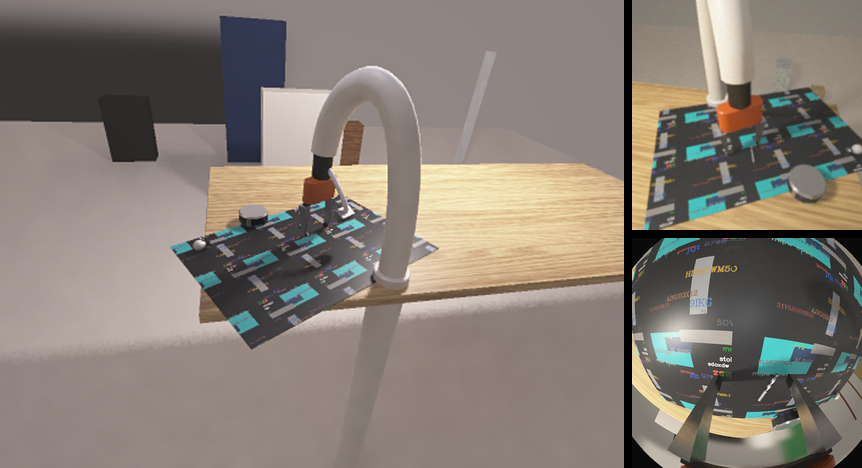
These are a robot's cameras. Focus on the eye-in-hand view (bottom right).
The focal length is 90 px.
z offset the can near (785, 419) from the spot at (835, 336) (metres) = 0.063
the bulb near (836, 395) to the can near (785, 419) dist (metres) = 0.202
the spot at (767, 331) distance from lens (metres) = 0.081
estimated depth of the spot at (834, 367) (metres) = 0.112
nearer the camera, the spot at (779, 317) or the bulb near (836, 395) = spot at (779, 317)
